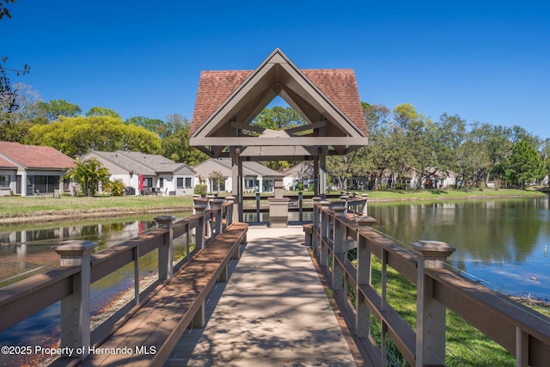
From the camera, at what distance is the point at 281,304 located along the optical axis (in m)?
5.80

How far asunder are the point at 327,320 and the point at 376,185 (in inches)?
2253

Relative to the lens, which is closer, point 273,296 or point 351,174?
point 273,296

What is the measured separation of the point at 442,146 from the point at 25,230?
55.4 m

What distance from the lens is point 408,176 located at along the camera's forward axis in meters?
72.1

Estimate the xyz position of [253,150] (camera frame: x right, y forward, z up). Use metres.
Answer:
(-0.66, 13.53, 1.02)

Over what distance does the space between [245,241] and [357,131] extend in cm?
404

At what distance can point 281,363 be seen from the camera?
3.96 metres

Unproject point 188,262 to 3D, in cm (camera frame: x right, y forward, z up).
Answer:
(-119, 592, -109)

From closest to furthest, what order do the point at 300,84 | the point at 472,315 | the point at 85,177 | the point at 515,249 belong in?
the point at 472,315 < the point at 300,84 < the point at 515,249 < the point at 85,177

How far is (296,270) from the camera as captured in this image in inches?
309

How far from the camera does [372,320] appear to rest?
6.68 meters

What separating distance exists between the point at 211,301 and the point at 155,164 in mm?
43571

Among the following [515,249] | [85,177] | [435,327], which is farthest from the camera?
[85,177]

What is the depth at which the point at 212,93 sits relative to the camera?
12703mm

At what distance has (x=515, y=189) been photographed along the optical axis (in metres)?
74.8

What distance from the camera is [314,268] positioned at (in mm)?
7965

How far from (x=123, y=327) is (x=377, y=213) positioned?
103ft

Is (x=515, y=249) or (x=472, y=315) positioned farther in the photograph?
(x=515, y=249)

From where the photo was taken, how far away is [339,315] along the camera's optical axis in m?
5.27

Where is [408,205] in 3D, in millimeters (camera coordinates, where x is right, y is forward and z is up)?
(13285, 42875, -2221)

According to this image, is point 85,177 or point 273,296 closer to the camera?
point 273,296

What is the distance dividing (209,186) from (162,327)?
49.0m
